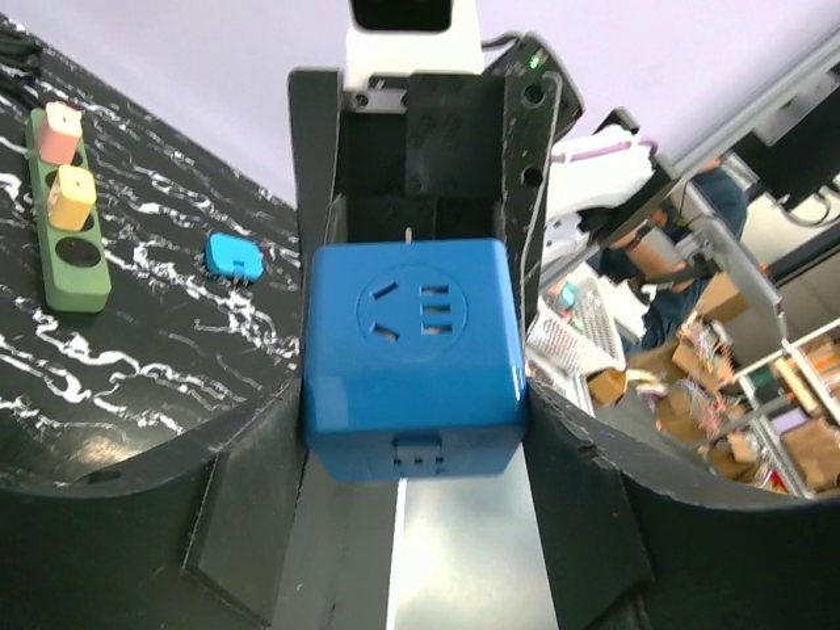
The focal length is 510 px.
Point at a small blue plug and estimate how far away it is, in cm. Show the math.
Position in the image: (234, 256)
Endpoints: (205, 249), (263, 267)
Span in the image = sqrt((263 - 205)^2 + (267 - 249)^2) = 61 px
True span: about 7.2 cm
Distance from the camera = focal length * true span / span in the image = 510 * 7.2 / 61 = 60.2 cm
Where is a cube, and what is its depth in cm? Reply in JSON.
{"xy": [414, 353], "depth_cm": 13.7}
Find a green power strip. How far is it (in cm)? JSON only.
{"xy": [76, 282], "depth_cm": 46.0}
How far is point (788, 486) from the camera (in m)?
3.009
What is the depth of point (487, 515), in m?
0.673
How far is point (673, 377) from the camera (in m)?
3.537
